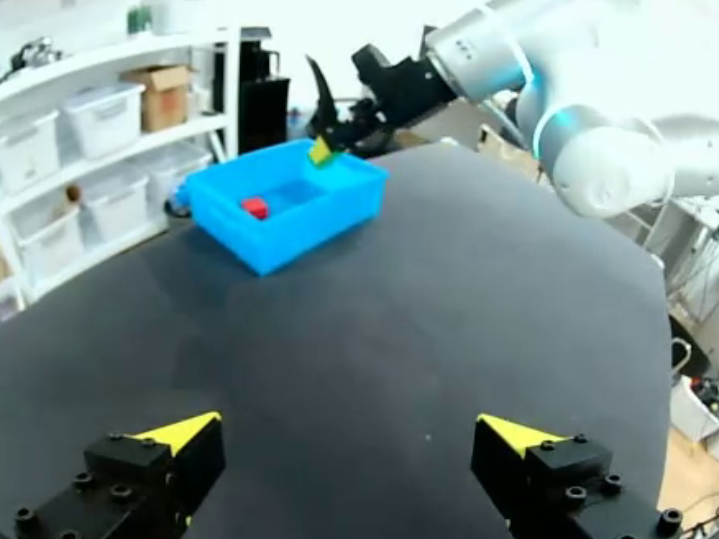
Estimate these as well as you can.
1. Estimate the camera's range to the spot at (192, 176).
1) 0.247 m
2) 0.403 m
2
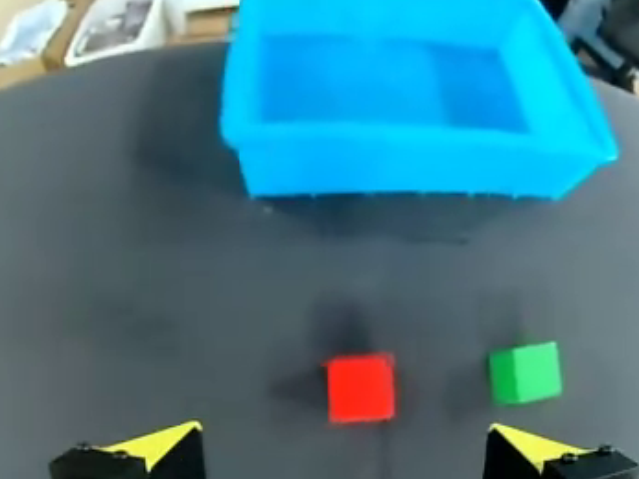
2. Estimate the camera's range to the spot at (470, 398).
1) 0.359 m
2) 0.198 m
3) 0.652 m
2
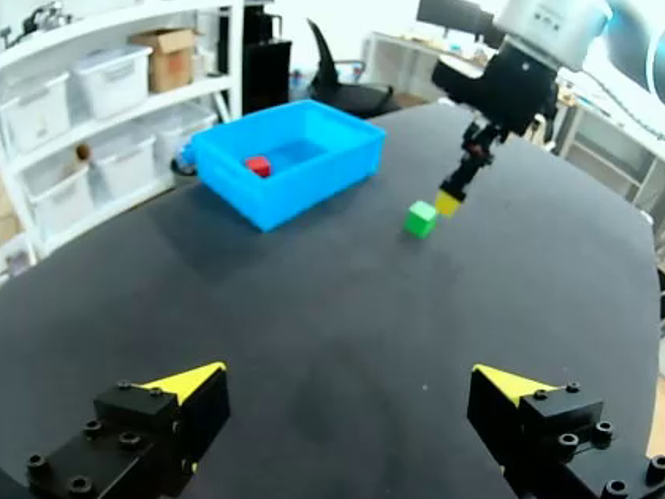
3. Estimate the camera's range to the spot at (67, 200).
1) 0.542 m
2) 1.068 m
2
